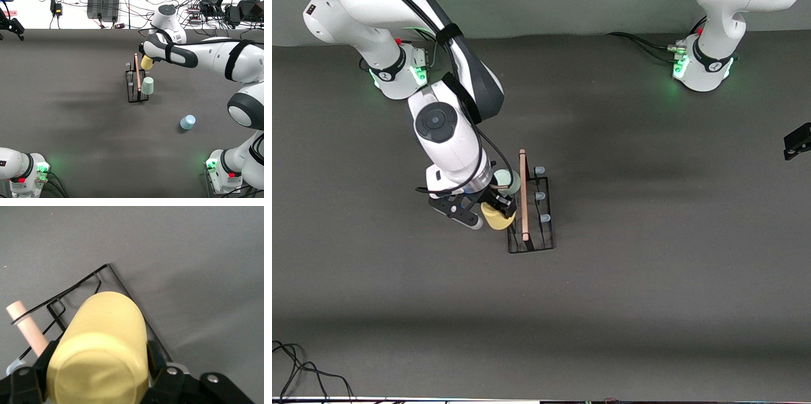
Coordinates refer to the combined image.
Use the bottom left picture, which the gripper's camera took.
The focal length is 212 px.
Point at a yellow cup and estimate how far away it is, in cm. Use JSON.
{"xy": [101, 349], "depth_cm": 11.7}
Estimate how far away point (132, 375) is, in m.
0.12
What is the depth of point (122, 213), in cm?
33.7
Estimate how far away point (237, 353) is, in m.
0.34
